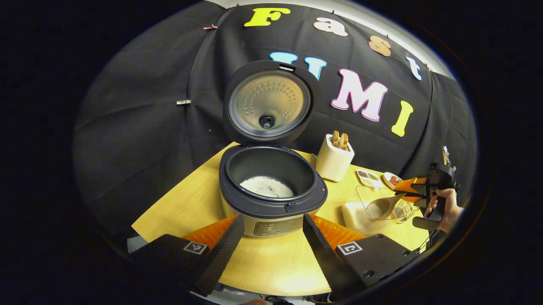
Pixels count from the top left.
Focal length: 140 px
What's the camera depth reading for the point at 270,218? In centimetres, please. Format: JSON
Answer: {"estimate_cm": 19.9}
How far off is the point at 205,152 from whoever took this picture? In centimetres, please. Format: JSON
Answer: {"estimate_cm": 90.1}
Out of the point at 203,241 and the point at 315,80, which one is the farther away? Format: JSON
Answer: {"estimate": "point at 315,80"}
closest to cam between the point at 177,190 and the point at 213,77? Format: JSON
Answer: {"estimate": "point at 177,190"}
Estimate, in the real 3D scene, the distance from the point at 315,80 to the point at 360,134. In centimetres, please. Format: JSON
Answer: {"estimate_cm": 63.8}
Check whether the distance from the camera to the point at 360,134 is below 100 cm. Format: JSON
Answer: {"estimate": true}
